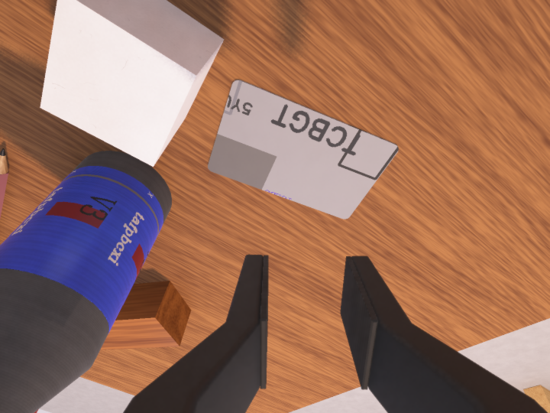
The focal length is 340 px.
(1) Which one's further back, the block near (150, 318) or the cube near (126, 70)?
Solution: Looks like the block.
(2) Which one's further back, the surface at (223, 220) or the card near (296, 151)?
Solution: Looks like the surface at (223, 220).
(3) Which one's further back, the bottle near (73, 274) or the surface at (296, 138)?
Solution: Looks like the surface at (296, 138).
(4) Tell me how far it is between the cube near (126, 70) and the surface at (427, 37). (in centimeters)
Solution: Around 11.4 cm.
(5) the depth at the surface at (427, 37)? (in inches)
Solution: 5.2 in.
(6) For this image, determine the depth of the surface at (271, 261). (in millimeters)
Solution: Maybe 230 mm.
